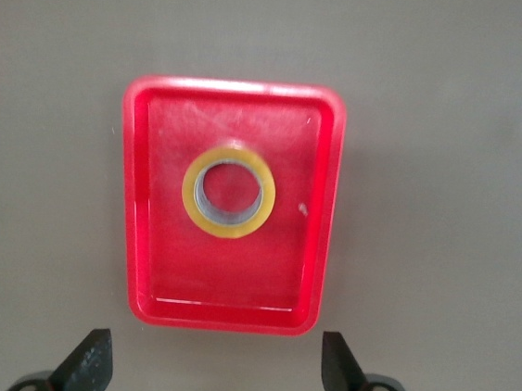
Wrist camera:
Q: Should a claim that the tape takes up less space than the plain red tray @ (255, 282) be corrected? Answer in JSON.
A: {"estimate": "no"}
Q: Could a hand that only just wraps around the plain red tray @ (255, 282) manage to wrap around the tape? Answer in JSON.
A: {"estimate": "yes"}
